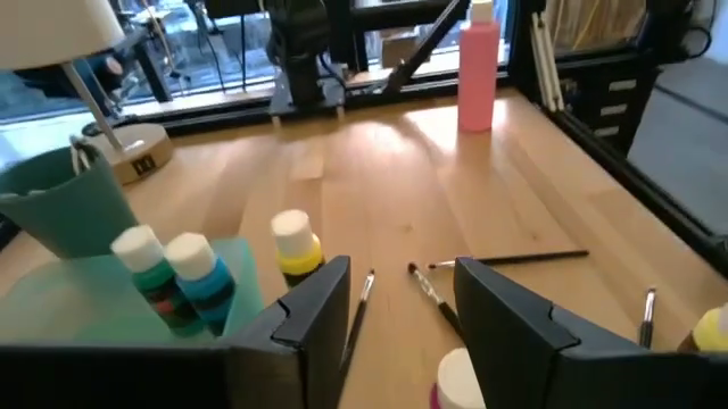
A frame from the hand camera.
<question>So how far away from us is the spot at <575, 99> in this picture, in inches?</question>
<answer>25.4 in</answer>
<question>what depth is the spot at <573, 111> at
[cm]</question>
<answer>65.9 cm</answer>
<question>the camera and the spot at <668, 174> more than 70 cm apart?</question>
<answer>yes</answer>
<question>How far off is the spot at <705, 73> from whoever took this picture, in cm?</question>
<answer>248.9 cm</answer>
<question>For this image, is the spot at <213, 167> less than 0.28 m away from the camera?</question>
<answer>no</answer>
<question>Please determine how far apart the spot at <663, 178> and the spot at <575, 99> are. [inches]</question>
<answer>56.8 in</answer>
